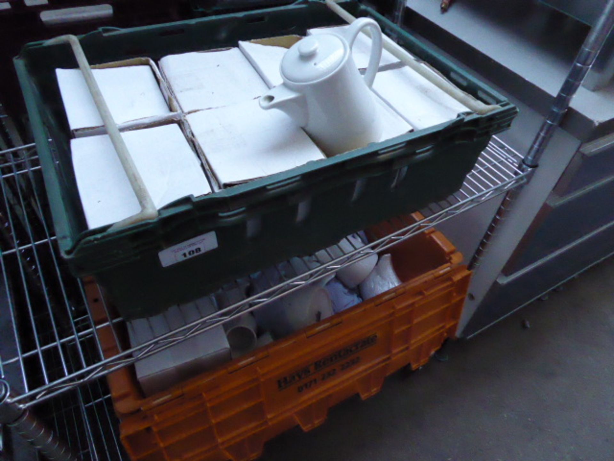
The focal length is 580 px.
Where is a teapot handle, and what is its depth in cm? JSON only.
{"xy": [374, 45], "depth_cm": 65.8}
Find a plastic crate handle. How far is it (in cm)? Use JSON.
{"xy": [114, 134], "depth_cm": 62.6}
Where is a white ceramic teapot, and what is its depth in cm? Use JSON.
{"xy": [331, 89], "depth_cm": 61.8}
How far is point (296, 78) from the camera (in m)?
0.618
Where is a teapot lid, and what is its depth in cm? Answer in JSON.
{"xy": [313, 58], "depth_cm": 62.0}
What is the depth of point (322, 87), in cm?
61.3
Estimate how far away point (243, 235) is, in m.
0.624
